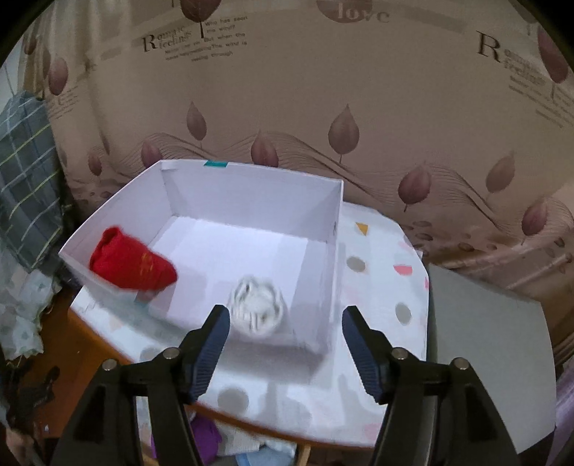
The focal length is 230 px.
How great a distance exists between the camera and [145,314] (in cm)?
13.8

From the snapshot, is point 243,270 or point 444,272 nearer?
point 243,270

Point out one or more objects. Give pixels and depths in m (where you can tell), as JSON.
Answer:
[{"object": "grey lid", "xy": [489, 361]}, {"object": "red rolled garment", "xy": [131, 264], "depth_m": 0.190}, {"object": "blurred white rolled garment", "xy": [258, 305]}, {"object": "dotted white cloth", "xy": [383, 288], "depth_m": 0.293}, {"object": "white box", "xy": [252, 193], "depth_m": 0.325}]

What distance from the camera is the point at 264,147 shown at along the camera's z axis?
1.356 ft

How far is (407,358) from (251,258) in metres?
0.275

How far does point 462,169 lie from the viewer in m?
0.282

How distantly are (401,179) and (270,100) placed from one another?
26.3cm

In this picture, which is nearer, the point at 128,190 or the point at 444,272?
the point at 128,190

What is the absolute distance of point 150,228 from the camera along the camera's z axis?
0.325 m

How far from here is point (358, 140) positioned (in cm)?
34.3

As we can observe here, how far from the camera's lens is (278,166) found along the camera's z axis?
44.1 cm

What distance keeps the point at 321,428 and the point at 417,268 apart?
292 millimetres

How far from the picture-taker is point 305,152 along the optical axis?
399mm

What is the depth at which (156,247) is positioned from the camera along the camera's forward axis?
0.322 meters

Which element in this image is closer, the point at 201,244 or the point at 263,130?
the point at 201,244

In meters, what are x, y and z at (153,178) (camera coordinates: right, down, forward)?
(-0.214, -0.092, 0.311)

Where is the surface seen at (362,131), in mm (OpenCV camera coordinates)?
(123, -168, 328)

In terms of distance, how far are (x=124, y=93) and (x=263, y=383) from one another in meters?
0.612
